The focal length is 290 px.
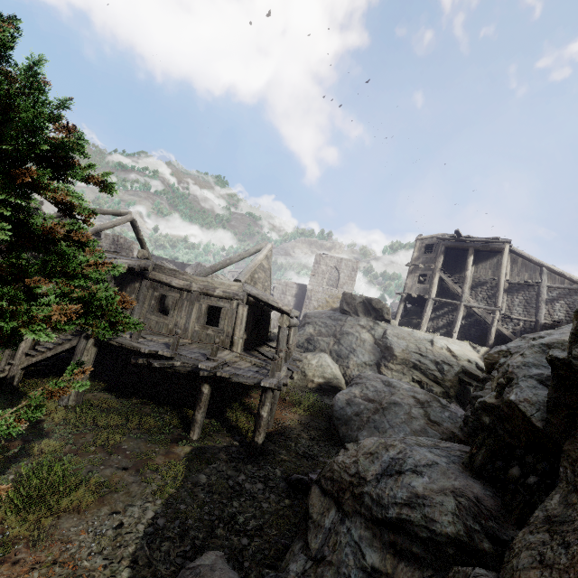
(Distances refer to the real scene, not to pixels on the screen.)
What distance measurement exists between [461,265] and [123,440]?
2764cm

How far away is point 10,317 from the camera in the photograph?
249 centimetres

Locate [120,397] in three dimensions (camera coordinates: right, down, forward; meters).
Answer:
(-6.94, 4.48, 11.91)

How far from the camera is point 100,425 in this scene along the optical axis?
9.25 meters

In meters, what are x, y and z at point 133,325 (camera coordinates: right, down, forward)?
(-2.13, 0.50, 3.96)

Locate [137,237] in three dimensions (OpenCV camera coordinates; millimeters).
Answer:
(-10330, -3484, 19734)

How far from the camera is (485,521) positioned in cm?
363

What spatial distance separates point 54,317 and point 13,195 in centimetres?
141

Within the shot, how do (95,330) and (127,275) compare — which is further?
(127,275)

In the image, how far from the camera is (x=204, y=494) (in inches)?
287

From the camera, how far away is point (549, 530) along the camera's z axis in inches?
103

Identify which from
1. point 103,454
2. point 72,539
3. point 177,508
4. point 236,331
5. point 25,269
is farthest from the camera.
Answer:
point 236,331

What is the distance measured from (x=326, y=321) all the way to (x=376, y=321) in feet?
15.1

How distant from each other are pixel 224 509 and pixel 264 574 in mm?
1808

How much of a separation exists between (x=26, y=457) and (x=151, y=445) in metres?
2.95

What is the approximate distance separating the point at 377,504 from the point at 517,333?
879 inches

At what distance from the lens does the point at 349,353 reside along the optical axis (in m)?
21.0

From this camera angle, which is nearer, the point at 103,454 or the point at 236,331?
the point at 103,454

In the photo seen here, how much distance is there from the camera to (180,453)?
887 cm

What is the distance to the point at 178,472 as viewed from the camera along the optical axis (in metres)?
7.94

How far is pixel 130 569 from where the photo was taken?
5086 mm

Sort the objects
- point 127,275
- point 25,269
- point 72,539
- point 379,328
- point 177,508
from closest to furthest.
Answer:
point 25,269 < point 72,539 < point 177,508 < point 127,275 < point 379,328

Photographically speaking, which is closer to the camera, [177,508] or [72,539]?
[72,539]
